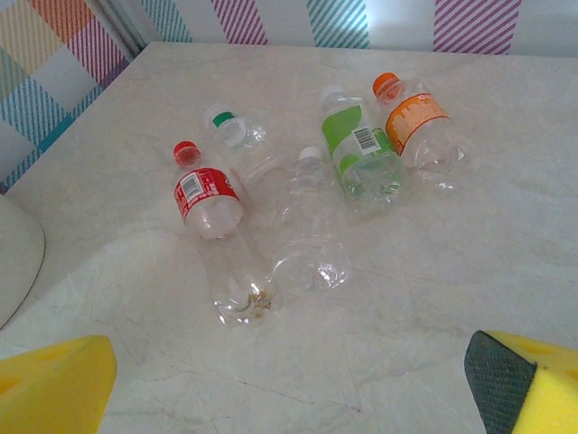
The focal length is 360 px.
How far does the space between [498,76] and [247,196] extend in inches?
12.44

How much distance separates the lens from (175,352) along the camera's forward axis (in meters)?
0.334

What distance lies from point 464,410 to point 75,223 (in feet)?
1.600

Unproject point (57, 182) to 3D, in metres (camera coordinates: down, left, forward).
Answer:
(-0.056, 0.352, 0.545)

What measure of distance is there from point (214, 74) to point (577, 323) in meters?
0.555

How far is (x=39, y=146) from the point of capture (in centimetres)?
65.6

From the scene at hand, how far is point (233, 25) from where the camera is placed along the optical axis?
1.934 feet

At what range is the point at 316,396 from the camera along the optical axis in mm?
279

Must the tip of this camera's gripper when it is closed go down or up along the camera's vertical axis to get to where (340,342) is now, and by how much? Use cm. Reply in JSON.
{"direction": "down", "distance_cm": 6.8}

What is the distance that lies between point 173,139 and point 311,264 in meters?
0.333

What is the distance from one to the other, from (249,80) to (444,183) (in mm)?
339

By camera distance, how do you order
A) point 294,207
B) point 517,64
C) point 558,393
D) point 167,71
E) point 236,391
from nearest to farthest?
point 558,393
point 236,391
point 294,207
point 517,64
point 167,71

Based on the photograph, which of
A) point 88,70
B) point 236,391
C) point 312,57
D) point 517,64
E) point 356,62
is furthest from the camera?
point 88,70

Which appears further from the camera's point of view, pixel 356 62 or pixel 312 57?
pixel 312 57

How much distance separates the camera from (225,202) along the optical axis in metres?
0.352

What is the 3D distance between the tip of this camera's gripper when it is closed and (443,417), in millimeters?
217

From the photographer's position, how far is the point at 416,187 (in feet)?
1.162

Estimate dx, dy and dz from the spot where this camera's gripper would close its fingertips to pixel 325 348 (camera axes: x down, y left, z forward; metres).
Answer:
(0.074, -0.033, 0.204)

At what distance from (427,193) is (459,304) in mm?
113

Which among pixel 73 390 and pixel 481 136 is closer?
pixel 73 390

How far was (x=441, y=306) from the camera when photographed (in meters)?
0.288

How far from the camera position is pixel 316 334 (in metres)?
0.305

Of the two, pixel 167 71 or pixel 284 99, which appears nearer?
pixel 284 99

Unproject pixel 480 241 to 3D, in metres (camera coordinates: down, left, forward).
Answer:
(0.020, -0.170, 0.306)

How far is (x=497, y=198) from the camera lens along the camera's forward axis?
1.059 ft

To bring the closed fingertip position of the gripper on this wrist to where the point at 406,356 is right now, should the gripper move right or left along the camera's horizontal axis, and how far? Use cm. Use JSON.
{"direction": "right", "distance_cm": 9.4}

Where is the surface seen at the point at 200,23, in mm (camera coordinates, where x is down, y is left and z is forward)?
(-343, 149, 620)
